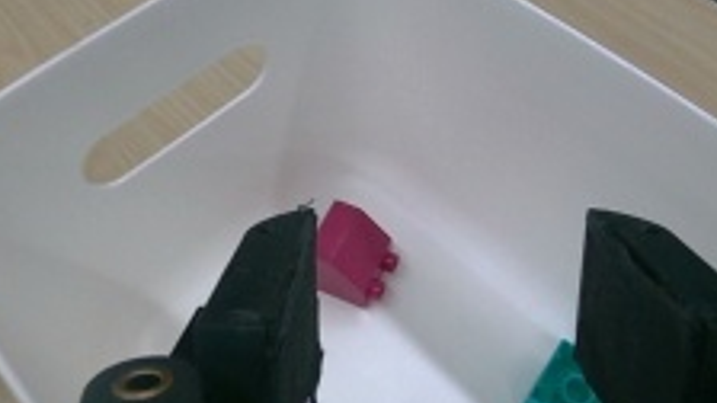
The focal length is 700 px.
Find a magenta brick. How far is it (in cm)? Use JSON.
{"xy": [356, 254], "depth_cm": 30.9}
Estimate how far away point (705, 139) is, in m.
0.20
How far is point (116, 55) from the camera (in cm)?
22.3
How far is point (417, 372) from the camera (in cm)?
30.8
